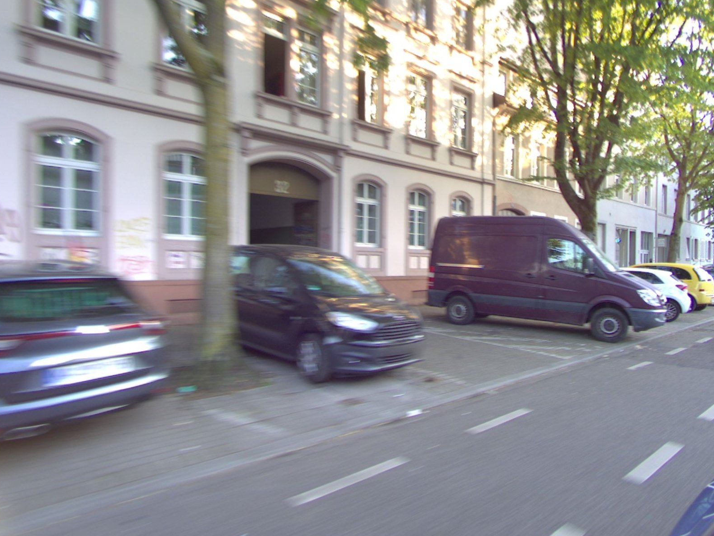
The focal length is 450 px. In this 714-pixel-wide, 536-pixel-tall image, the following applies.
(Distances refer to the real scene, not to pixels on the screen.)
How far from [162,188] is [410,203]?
7820 millimetres

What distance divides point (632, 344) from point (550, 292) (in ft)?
5.94

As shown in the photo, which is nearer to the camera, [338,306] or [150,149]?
[338,306]

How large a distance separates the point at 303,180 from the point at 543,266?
261 inches

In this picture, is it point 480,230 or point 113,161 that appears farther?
point 480,230

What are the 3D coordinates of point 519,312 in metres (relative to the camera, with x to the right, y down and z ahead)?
(3.71, 0.98, 10.13)

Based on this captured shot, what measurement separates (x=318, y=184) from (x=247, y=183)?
2.17m

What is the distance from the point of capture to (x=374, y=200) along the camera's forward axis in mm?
13552

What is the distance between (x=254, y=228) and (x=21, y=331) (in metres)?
13.2

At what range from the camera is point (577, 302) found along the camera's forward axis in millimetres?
9418

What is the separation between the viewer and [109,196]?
29.3ft

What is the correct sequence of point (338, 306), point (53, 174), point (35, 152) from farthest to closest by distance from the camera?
point (53, 174) > point (35, 152) > point (338, 306)

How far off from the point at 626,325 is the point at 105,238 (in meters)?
10.5

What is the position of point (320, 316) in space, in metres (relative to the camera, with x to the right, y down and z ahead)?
(-0.45, 0.58, 5.52)

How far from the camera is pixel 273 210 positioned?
15067mm

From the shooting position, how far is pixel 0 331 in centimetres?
312

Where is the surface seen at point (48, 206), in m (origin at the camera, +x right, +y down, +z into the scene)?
(-6.02, -1.15, 8.80)

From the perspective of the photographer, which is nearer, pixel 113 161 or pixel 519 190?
pixel 113 161

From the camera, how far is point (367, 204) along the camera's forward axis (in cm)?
1405

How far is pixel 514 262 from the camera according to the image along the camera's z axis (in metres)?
10.2

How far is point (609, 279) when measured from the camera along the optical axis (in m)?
9.10

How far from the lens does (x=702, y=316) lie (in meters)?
13.1

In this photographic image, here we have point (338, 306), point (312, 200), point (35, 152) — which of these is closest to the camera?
point (338, 306)
